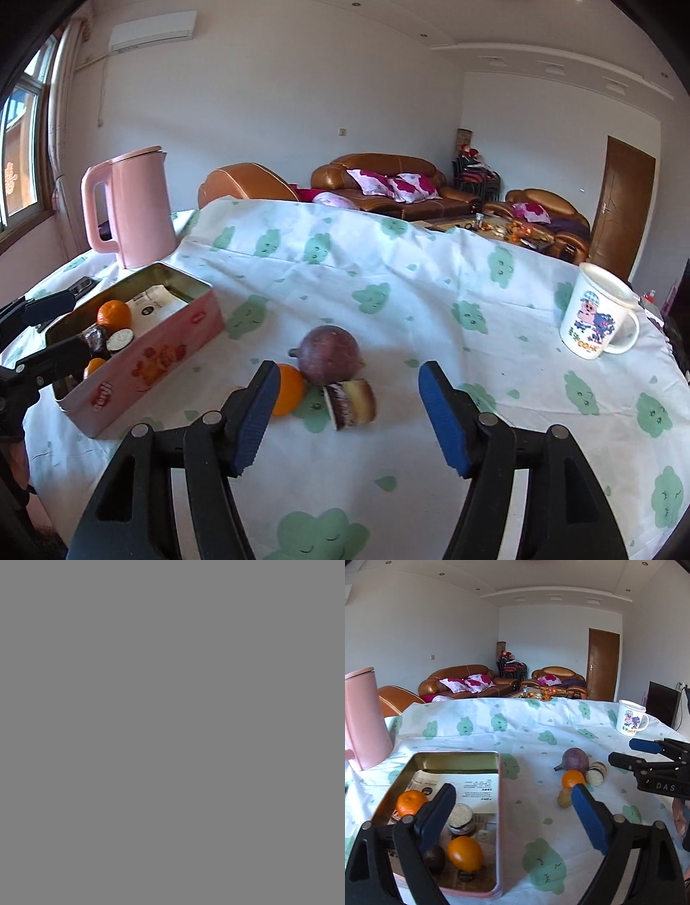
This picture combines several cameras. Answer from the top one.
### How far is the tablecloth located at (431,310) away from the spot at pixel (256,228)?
Straight line: 327 mm.

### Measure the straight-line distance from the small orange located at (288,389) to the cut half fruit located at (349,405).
Just about 44 mm.

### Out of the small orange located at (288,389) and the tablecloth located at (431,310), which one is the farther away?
My answer is the tablecloth.

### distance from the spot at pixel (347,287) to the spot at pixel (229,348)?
That's roughly 170 mm.

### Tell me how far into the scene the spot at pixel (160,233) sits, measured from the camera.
391 mm.

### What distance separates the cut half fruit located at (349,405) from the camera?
160 mm from the camera.

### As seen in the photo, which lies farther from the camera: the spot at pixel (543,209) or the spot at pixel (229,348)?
The spot at pixel (543,209), it's more distant.

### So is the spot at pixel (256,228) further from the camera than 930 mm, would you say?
no

